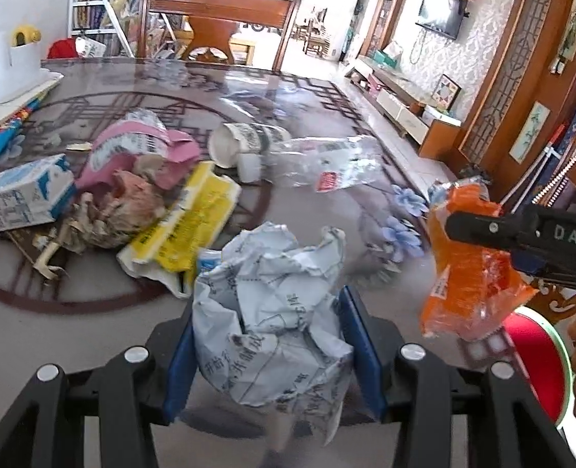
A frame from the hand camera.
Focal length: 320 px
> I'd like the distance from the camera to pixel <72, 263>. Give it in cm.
21.6
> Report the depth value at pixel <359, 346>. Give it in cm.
8.8
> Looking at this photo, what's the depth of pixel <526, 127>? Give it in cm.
173.2
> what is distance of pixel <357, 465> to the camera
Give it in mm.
165
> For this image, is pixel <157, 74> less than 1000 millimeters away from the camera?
Yes
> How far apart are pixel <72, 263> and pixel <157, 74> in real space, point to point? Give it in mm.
489
